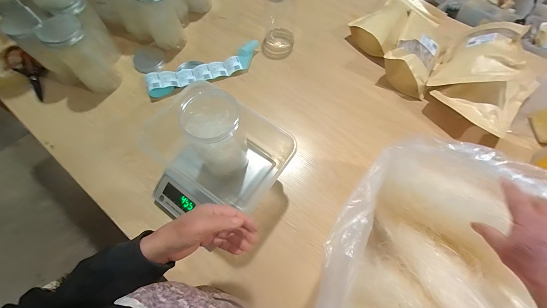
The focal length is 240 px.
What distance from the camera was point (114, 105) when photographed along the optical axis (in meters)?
0.67

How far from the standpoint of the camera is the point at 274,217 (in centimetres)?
58.1

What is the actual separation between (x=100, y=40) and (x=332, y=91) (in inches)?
25.41

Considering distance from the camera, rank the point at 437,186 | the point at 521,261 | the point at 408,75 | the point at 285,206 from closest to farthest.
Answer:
the point at 521,261 → the point at 437,186 → the point at 285,206 → the point at 408,75

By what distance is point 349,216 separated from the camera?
34.9cm

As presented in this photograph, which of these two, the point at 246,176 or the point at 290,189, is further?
the point at 290,189

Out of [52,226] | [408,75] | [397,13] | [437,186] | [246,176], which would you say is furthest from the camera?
[52,226]

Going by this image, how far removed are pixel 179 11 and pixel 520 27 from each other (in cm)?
97.2

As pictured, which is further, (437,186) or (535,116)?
(535,116)

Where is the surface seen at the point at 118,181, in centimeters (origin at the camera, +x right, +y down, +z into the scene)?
(-47.6, 8.5, 72.2)

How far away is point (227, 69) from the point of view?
722 mm

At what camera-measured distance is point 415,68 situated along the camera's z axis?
0.65 metres

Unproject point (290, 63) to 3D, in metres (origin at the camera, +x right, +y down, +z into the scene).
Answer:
(0.053, -0.287, 0.750)

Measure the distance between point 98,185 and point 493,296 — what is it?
37.93 inches

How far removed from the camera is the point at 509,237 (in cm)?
27.8

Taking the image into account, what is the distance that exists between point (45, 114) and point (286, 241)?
789mm

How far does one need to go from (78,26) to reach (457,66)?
0.94m

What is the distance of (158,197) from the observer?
0.55 metres

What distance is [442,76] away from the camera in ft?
2.19

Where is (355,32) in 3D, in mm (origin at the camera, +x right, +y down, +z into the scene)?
(264, -390, 757)

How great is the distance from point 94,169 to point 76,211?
2.792 ft

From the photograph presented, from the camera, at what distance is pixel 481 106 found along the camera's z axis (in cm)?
62.1
